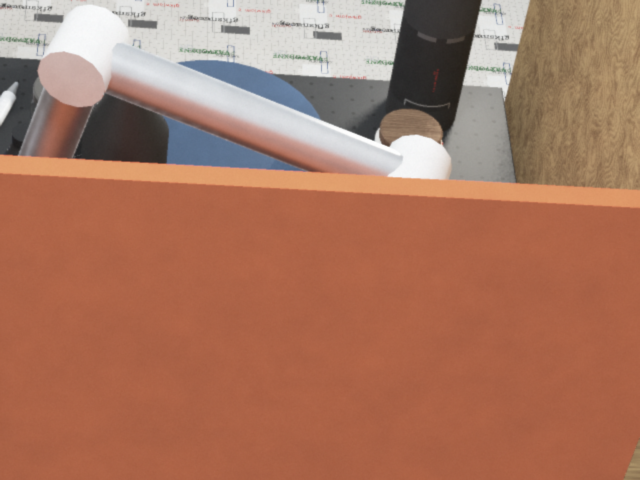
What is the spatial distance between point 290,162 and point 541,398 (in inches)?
12.22

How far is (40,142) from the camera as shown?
1.76 meters

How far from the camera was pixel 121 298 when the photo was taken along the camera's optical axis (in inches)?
62.82

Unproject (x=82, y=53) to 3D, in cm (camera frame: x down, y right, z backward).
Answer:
(-16.2, -20.6, -165.9)

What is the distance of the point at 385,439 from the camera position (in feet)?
5.74

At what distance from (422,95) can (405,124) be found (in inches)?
4.62

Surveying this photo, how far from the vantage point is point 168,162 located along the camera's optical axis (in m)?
2.25

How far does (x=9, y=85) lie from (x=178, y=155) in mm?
233

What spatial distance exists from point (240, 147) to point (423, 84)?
0.23 meters

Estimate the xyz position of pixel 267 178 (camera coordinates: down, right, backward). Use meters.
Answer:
(-0.049, -0.042, -1.514)

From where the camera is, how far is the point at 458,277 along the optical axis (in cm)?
159.3

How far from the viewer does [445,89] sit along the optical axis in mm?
2289

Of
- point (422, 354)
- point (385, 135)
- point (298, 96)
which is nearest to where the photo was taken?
point (422, 354)

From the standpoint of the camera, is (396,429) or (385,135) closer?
(396,429)

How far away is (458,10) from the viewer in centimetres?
219.8

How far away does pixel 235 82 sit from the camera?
234.9 cm

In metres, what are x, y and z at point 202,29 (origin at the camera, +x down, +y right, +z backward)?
(-0.371, -0.207, -3.369)

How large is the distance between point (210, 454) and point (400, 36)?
2.312 ft

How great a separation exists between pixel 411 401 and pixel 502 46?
1807 millimetres

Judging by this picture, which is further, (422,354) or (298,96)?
(298,96)

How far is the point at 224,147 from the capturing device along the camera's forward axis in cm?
227.8

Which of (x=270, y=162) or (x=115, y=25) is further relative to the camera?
(x=270, y=162)

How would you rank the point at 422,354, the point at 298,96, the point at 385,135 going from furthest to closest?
the point at 298,96, the point at 385,135, the point at 422,354
